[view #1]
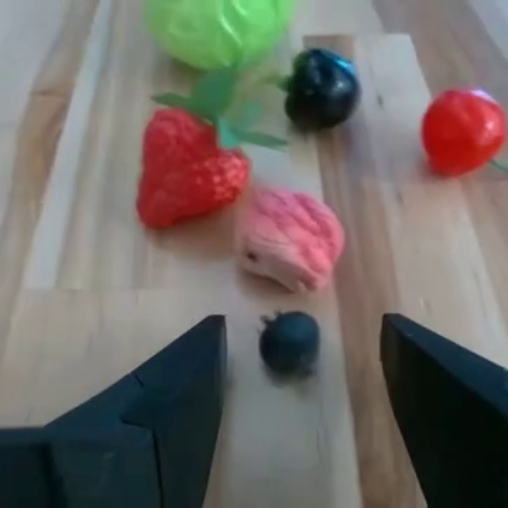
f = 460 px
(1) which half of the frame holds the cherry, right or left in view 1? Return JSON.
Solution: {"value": "right"}
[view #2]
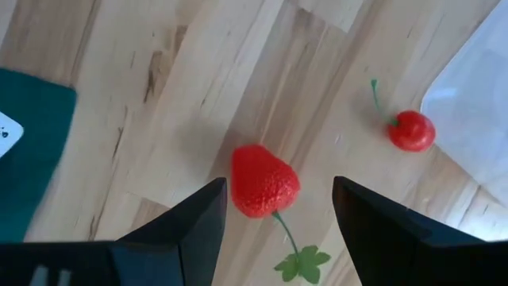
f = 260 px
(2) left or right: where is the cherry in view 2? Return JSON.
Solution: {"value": "right"}
